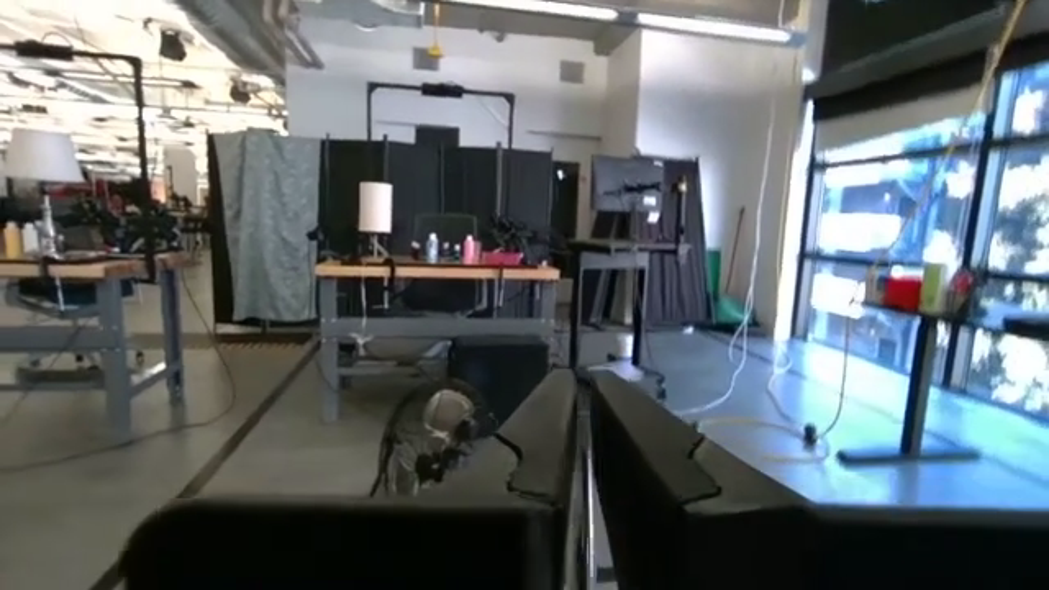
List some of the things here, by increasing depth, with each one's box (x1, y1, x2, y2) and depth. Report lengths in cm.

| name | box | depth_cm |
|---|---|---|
| white table lamp | [5, 128, 84, 257] | 214.2 |
| red box | [882, 277, 923, 311] | 219.0 |
| yellow bottle | [3, 221, 25, 259] | 226.4 |
| clear bottle | [21, 223, 41, 252] | 228.5 |
| black standing desk | [838, 303, 1046, 465] | 251.6 |
| white table lamp | [357, 182, 393, 256] | 258.3 |
| black office chair | [402, 213, 482, 313] | 277.6 |
| red box | [480, 251, 523, 267] | 278.2 |
| black monitor | [592, 156, 664, 213] | 305.8 |
| black standing desk | [569, 239, 679, 400] | 306.1 |
| gray curtain | [215, 131, 321, 323] | 413.7 |

